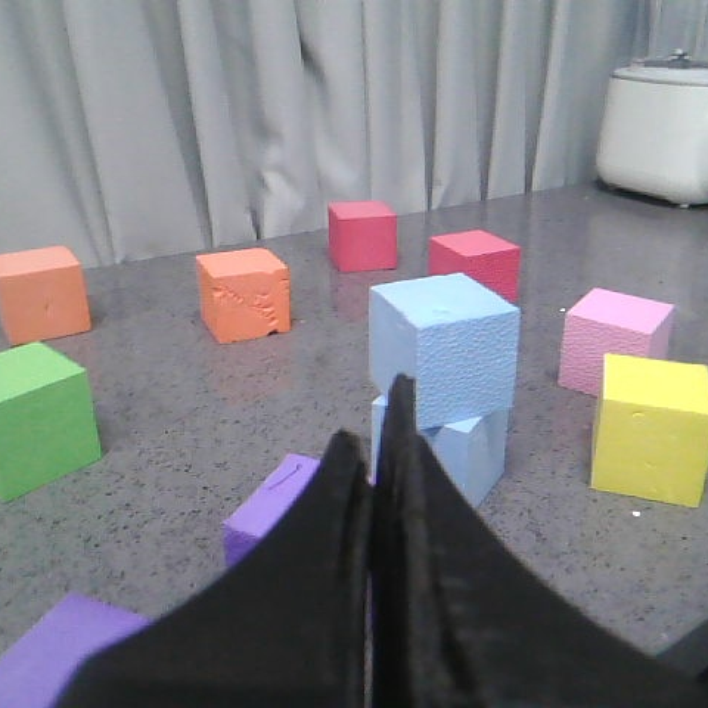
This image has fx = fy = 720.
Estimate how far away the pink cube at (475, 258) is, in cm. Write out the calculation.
True size ~ 8.5 cm
Edge pixels: (431, 243), (519, 273)
Size in pixels = sqrt((519 - 431)**2 + (273 - 243)**2) = 93 px
Depth = focal length * true size / size in pixels = 720 * 8.5 / 93 = 65.8 cm
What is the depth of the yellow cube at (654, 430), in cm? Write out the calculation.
True size ~ 8.2 cm
Edge pixels: (644, 497), (666, 362)
Size in pixels = sqrt((666 - 644)**2 + (497 - 362)**2) = 137 px
Depth = focal length * true size / size in pixels = 720 * 8.2 / 137 = 43.1 cm
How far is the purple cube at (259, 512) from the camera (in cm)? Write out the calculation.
True size ~ 5.9 cm
Edge pixels: (224, 550), (311, 458)
Size in pixels = sqrt((311 - 224)**2 + (550 - 458)**2) = 127 px
Depth = focal length * true size / size in pixels = 720 * 5.9 / 127 = 33.4 cm
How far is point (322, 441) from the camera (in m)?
0.467
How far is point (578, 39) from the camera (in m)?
1.037
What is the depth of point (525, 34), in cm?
97.7
